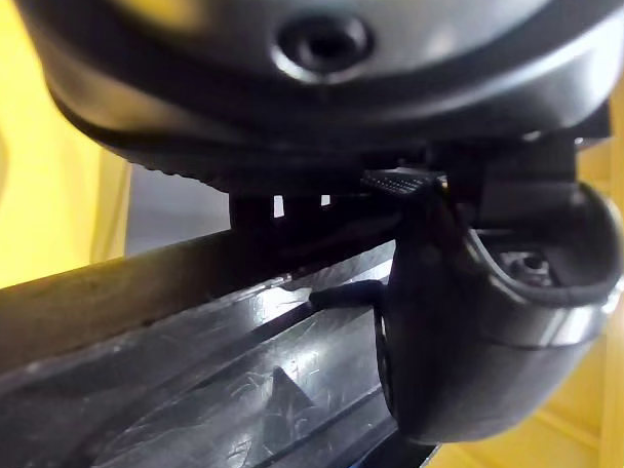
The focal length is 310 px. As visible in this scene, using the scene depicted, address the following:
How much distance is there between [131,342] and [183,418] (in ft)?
0.093

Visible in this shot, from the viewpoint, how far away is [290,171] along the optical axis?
66 millimetres

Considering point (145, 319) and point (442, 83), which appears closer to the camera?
point (442, 83)

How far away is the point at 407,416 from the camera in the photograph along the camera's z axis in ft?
0.258

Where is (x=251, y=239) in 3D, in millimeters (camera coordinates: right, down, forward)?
(-17, 2, 90)

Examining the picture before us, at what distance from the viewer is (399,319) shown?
0.256 feet

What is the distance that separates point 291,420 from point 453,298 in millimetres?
69

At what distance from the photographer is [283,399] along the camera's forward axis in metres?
0.093

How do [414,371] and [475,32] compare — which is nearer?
[475,32]

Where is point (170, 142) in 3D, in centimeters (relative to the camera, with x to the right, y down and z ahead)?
(-2.5, -1.6, 5.6)

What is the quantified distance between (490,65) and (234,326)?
0.075 m

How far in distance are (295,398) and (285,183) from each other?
6.8cm

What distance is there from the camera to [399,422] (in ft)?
0.274

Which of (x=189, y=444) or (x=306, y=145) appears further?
(x=189, y=444)

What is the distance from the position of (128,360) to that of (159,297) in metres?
0.015

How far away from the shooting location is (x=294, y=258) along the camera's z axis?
8.7 cm

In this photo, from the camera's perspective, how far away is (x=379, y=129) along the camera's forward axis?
0.051 metres

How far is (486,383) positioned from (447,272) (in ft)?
0.080

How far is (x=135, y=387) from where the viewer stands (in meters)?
0.071

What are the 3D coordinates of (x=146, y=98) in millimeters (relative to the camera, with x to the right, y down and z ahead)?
(-25, -21, 49)

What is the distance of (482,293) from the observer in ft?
0.173
